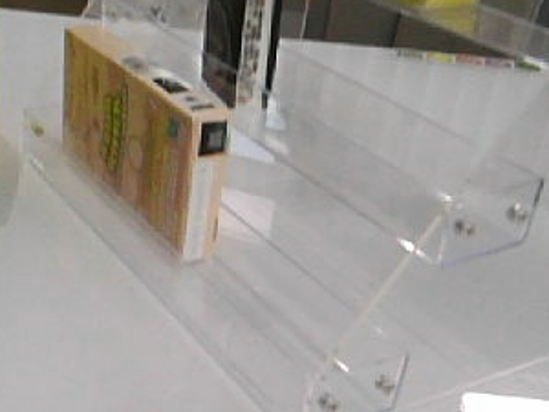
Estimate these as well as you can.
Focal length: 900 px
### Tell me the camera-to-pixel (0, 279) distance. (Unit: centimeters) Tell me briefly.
Estimated at 45.3 centimeters.

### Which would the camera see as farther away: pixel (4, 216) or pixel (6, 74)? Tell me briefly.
Farther: pixel (6, 74)

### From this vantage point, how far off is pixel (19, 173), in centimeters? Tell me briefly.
56.1 centimeters.

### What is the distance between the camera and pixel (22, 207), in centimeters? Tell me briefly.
Around 52.3 centimeters.

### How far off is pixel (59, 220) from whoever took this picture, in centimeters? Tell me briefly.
Looks like 51.7 centimeters.

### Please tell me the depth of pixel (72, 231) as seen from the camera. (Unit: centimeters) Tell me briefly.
Looks like 50.7 centimeters.

